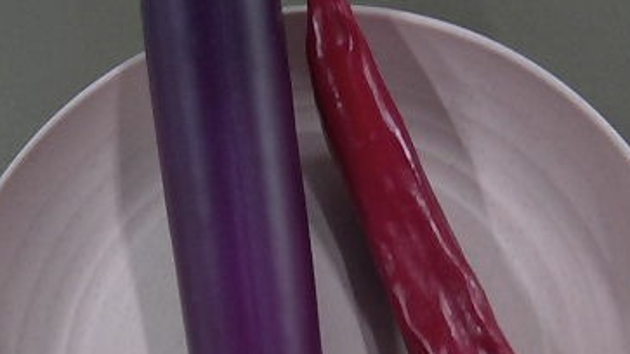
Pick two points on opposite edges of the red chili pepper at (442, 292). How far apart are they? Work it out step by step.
Real span ~ 2.4 cm
Endpoints: (396, 316), (475, 276)
Span in the image = sqrt((475 - 396)**2 + (316 - 276)**2) = 89 px
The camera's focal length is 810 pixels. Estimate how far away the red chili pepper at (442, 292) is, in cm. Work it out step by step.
Depth = focal length * real span / span in the image = 810 * 2.4 / 89 = 21.8 cm
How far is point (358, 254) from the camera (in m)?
0.261
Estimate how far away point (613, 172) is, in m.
0.227
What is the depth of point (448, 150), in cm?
25.9
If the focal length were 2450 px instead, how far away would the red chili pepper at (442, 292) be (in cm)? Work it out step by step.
Depth = focal length * real span / span in the image = 2450 * 2.4 / 89 = 66.1 cm
